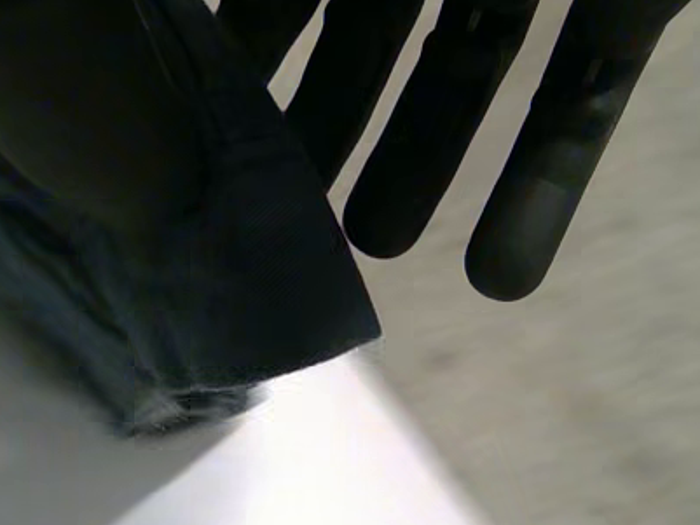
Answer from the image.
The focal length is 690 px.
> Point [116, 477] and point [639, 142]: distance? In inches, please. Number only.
21.0
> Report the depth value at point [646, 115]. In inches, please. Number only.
25.3
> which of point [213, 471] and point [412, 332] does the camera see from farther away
point [412, 332]
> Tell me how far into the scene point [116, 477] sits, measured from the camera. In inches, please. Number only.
13.9
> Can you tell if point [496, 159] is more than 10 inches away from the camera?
Yes.
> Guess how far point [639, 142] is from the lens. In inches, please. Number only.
25.4
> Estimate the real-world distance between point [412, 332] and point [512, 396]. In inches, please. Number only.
4.6
